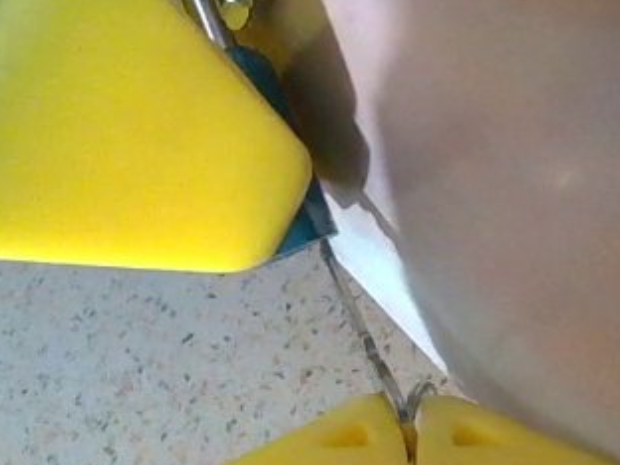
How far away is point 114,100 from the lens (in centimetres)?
7.2

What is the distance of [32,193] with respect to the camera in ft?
0.236

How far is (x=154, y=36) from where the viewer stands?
0.236ft

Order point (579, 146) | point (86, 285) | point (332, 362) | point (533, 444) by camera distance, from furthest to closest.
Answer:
point (86, 285), point (332, 362), point (533, 444), point (579, 146)

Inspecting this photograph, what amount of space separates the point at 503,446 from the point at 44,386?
220mm

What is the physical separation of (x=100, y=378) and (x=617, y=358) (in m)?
0.214

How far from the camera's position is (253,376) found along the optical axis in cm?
22.6

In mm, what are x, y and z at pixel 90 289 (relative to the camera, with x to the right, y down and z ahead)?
(-75, 19, 282)

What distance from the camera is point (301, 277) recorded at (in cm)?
23.4

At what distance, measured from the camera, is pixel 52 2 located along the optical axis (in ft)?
0.217

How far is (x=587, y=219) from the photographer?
0.197ft

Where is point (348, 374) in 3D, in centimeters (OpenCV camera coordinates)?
(1.1, 3.7, 20.9)

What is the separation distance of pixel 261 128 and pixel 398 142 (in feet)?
0.048

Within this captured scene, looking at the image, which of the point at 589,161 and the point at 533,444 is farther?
the point at 533,444

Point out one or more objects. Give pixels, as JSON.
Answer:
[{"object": "thin key", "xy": [366, 336]}]

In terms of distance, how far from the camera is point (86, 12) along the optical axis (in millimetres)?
68

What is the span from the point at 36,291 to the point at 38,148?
0.242 m

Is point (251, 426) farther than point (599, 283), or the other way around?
point (251, 426)
